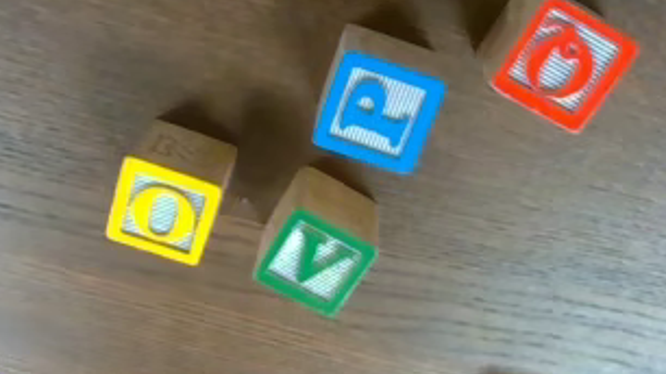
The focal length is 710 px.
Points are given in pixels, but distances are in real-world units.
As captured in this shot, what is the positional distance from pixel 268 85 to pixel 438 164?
62 mm

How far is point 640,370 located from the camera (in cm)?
27.2

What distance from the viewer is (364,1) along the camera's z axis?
21.5cm

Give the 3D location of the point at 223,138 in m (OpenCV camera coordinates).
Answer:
(-0.037, -0.017, 0.238)

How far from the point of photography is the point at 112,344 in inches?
10.99

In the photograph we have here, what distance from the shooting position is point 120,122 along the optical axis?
0.779 ft

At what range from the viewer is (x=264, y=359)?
0.279 meters

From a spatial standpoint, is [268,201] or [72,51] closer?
[72,51]

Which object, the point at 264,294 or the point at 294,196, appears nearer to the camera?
the point at 294,196

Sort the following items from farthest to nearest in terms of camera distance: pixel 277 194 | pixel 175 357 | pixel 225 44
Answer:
1. pixel 175 357
2. pixel 277 194
3. pixel 225 44

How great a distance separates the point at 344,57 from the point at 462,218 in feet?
0.273

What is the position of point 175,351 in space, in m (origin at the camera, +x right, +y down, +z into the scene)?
(-0.061, 0.063, 0.279)

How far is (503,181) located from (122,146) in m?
0.130

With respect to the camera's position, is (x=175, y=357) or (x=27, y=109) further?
(x=175, y=357)

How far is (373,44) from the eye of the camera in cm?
20.5

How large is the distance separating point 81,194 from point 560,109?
6.43 inches

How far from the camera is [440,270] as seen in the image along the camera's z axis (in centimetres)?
25.7

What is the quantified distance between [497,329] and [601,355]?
4.2 centimetres

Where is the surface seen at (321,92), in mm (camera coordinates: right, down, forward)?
(-4, -31, 229)

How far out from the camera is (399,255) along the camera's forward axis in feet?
0.837

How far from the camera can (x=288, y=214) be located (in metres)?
0.221

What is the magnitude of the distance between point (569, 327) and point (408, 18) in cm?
13.2

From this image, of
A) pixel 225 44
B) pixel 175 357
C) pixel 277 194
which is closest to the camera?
pixel 225 44
